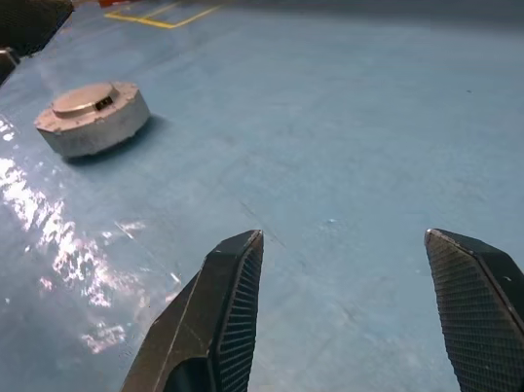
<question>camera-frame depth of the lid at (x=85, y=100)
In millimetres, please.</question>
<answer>366 mm.</answer>
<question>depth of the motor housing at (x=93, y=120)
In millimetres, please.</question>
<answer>350 mm.</answer>
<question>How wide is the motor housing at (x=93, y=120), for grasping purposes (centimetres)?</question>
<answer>9.8 cm.</answer>
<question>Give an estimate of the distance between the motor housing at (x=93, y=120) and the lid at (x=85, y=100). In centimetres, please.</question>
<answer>3.1 cm.</answer>
